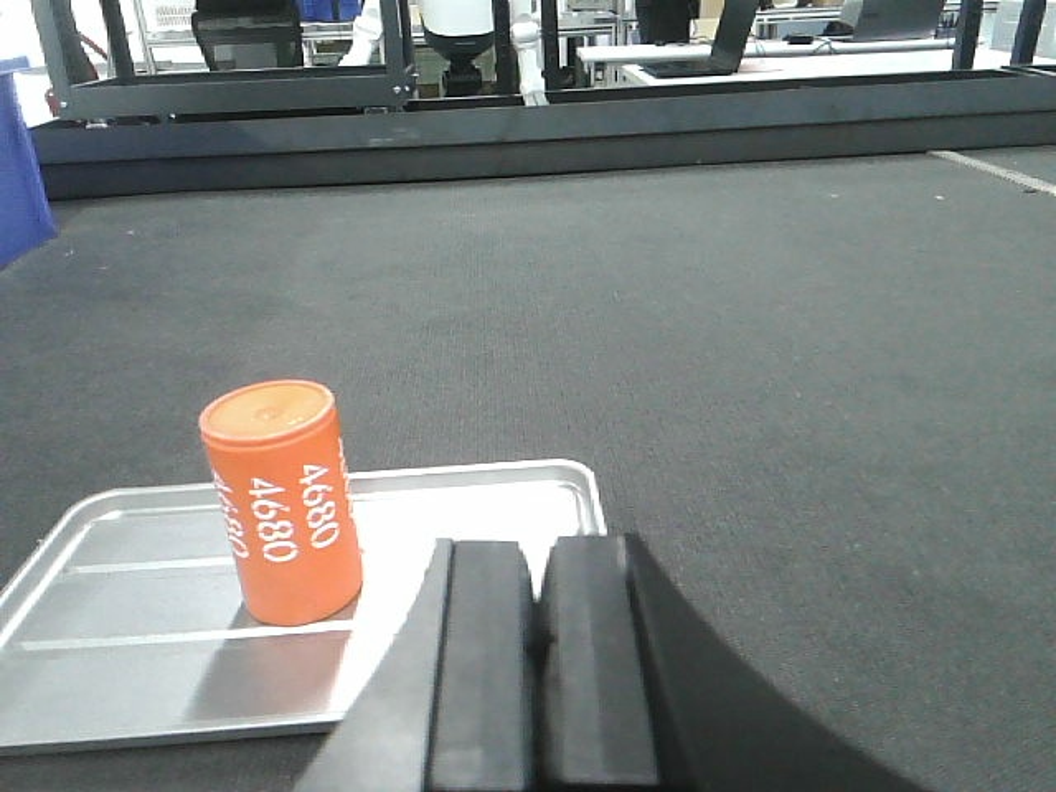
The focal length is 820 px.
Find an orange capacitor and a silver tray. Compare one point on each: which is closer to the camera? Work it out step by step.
Orange capacitor: at (282, 504), depth ≈ 28.2 cm
Silver tray: at (479, 494), depth ≈ 37.6 cm
Comparison: 28.2 < 37.6
Closer to the camera: orange capacitor
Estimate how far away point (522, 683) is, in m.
0.08
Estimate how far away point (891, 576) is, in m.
0.31
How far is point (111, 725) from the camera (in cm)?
26.6
